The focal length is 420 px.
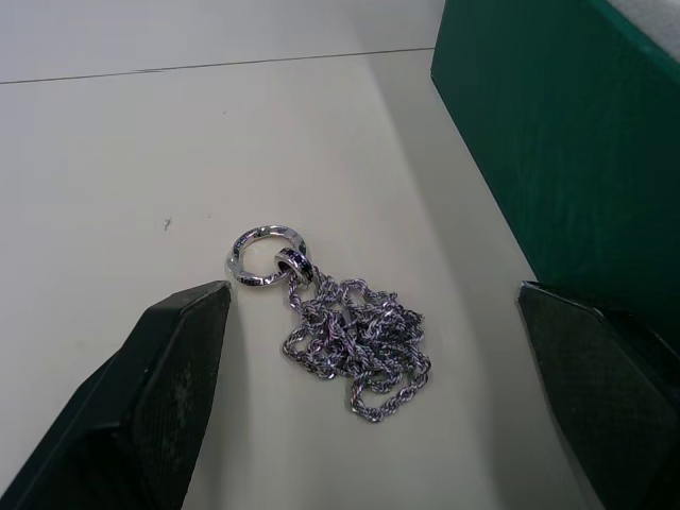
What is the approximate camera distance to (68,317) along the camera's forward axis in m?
0.096

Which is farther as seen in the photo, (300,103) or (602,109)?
(300,103)

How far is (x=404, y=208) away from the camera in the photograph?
0.121 meters

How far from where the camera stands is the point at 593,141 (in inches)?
3.20

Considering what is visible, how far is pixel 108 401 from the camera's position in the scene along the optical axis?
0.184 ft

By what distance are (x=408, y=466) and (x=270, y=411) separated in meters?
0.030

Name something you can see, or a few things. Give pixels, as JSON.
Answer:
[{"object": "ring", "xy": [238, 273]}]

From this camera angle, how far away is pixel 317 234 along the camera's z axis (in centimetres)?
11.4

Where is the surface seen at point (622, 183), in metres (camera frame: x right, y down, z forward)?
(0.052, -0.013, 0.076)

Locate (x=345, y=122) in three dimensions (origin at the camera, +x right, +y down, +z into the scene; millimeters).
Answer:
(2, -45, 143)

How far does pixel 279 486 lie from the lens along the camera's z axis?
79mm

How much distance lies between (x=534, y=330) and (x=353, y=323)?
41mm

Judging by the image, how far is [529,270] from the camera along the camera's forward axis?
10.9 centimetres

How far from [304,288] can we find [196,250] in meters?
0.031

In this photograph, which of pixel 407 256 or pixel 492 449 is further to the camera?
pixel 407 256

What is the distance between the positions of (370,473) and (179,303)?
0.049 meters

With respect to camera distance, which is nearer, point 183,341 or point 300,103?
point 183,341

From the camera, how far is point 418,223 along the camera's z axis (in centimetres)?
11.7
